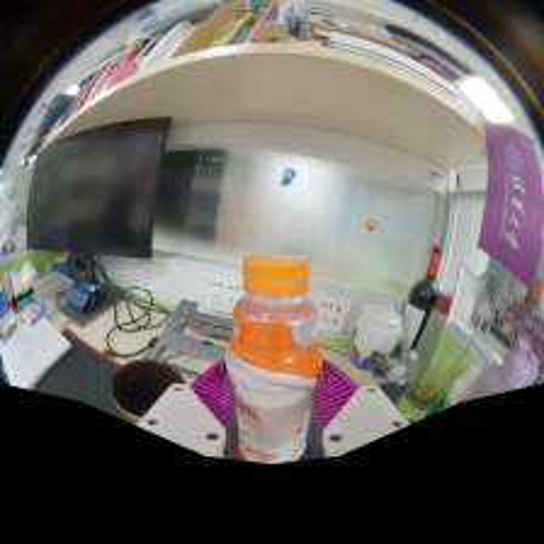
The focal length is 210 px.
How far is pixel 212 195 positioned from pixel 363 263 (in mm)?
365

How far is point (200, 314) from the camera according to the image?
39.6 cm

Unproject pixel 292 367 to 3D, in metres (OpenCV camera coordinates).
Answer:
(0.010, 0.049, 0.100)

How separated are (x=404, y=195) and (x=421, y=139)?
0.505 ft

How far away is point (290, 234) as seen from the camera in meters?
0.443

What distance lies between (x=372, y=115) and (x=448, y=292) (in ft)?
1.339

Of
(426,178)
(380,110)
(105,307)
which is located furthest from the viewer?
(105,307)

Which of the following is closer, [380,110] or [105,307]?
[380,110]

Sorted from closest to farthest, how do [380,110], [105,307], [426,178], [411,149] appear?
[380,110] < [411,149] < [426,178] < [105,307]

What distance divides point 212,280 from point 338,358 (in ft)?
1.079

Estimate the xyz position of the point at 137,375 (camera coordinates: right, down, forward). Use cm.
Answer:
(-16.3, 12.5, 19.1)

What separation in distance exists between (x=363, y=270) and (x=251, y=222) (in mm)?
268

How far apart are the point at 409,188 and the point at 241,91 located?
39.6 centimetres

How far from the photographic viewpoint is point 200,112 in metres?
0.320

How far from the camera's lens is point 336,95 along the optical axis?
8.62 inches

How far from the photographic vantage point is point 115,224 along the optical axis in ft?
1.213

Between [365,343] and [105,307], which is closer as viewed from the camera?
[365,343]

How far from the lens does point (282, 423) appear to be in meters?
0.107

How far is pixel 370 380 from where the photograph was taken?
1.175 ft

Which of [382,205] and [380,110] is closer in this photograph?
[380,110]

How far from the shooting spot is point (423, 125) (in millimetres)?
200

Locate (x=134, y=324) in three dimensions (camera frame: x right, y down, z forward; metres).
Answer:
(-0.324, 0.125, 0.407)

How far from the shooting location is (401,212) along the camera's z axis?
39.7 centimetres
